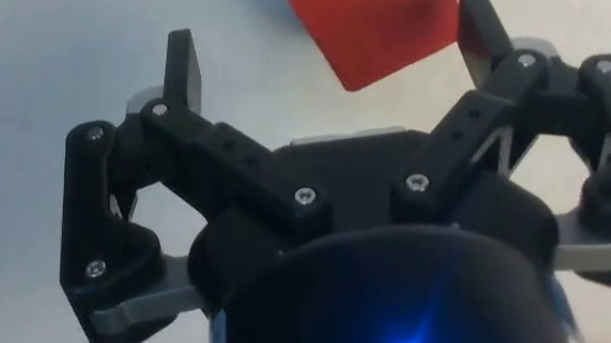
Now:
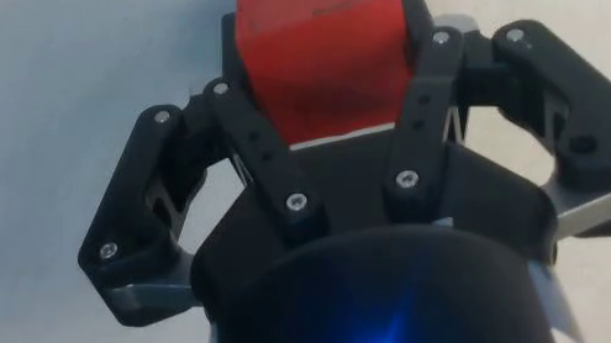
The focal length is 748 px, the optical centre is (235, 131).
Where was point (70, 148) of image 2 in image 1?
[112, 93]
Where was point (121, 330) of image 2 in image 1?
hidden
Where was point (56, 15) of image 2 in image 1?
out of view
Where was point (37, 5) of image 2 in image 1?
out of view
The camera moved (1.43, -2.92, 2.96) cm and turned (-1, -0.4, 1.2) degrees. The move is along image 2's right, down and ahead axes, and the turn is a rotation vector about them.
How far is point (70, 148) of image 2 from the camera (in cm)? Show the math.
In image 1: (112, 93)
Lens distortion: small
With the camera's turn undone = (112, 93) rotated by (1, 0.4, -1.2) degrees = (116, 82)
Shift in y = 82 − 148 = -66 px
Pixels from centre = 82 − 131 = -49 px
Depth = (focal length × move down − pixels from centre × move ahead) / shift = (748 × (-2.92) − (-49) × 2.96) / (-66) = (-2184.16 − (-145.04)) / (-66) = -2039.12 / (-66) = 30.9 cm
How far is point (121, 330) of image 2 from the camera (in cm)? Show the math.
In image 1: hidden, so can't triangulate
Depth ≈ 37.8 cm
